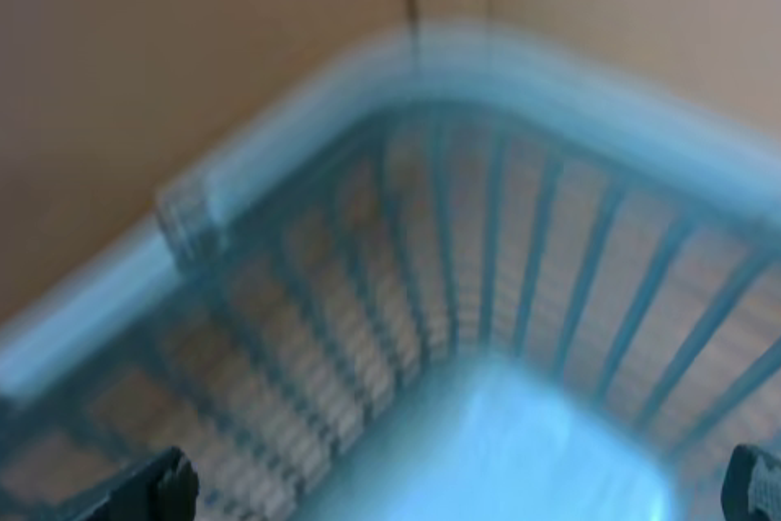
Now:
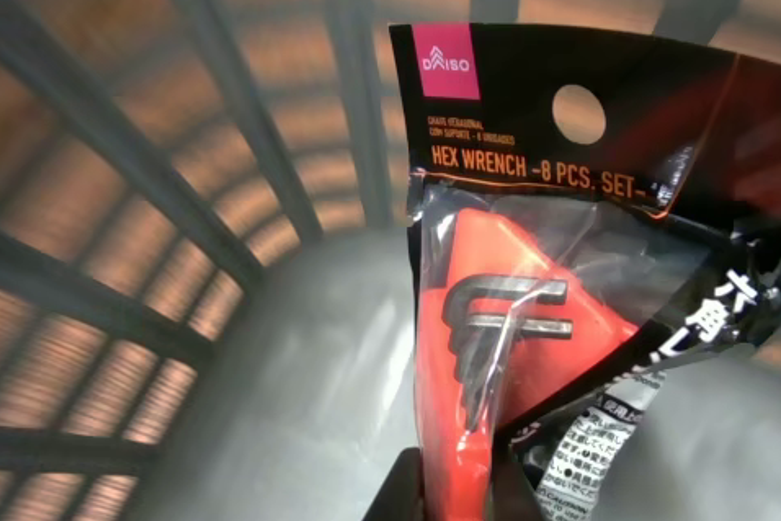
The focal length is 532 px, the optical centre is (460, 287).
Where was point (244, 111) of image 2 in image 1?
[447, 307]
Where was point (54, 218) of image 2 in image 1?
[390, 330]
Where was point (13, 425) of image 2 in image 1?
[357, 389]
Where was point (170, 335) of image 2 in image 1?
[397, 378]
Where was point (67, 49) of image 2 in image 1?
[412, 289]
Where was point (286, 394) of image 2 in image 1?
[427, 419]
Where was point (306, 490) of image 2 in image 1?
[426, 461]
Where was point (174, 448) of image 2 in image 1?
[380, 427]
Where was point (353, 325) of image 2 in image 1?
[462, 398]
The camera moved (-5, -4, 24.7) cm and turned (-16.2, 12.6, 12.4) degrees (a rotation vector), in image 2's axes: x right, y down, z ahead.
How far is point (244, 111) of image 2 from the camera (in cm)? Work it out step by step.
In image 1: (447, 307)
Lens distortion: small
Without the rotation = (447, 307) rotated by (16.2, -12.6, -12.4) degrees = (313, 169)
Disparity in x = 313 − 244 = 69 px
Pixels from centre = 313 − 460 = -147 px
Depth = (focal length × move right − pixels from centre × move ahead) ÷ disparity = (532 × (-5) − (-147) × 24.7) ÷ 69 = (-2660 − (-3630.9)) ÷ 69 = 970.9 ÷ 69 = 14.1 cm
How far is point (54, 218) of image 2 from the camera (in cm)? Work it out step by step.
In image 1: (390, 330)
Lens distortion: small
Without the rotation = (390, 330) rotated by (16.2, -12.6, -12.4) degrees = (259, 205)
Disparity in x = 259 − 54 = 205 px
Pixels from centre = 259 − 460 = -201 px
Depth = (focal length × move right − pixels from centre × move ahead) ÷ disparity = (532 × (-5) − (-201) × 24.7) ÷ 205 = (-2660 − (-4964.7)) ÷ 205 = 2304.7 ÷ 205 = 11.2 cm
